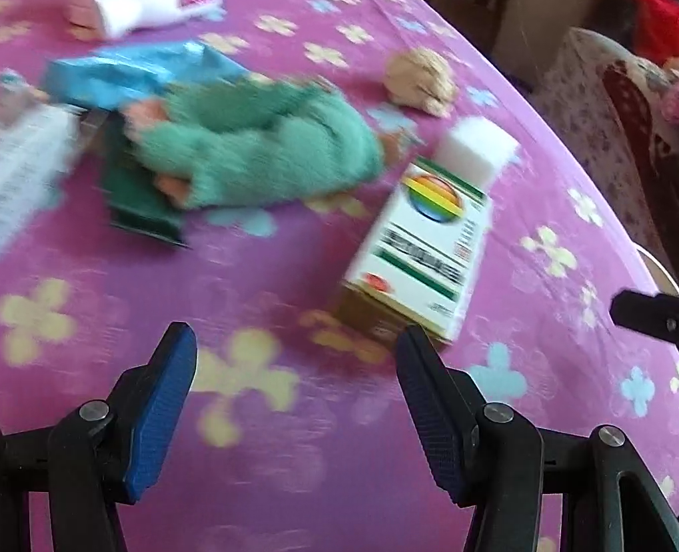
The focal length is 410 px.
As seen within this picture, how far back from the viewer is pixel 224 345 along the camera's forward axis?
15.9cm

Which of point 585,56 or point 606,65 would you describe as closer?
point 606,65

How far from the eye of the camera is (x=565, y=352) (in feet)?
0.696

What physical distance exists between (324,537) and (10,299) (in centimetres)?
16.0

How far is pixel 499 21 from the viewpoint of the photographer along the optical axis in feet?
4.187

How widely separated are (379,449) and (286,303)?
7.4 cm

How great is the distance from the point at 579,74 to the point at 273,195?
0.965m

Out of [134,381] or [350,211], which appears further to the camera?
[350,211]

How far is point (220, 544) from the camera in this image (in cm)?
11.7

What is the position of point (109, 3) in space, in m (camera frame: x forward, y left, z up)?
(0.222, 0.169, 0.203)

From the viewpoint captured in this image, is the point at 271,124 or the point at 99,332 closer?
the point at 99,332

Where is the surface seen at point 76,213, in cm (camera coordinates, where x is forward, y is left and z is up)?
(16.7, 12.6, 2.8)

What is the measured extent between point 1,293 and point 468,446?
18.2 cm

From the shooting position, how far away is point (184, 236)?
0.589ft

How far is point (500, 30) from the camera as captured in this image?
1.354 m

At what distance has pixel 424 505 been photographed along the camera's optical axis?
146 mm

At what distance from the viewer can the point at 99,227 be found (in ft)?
0.549

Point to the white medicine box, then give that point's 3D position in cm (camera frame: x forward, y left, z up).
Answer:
[417, 251], at (18.0, -3.5, 1.0)
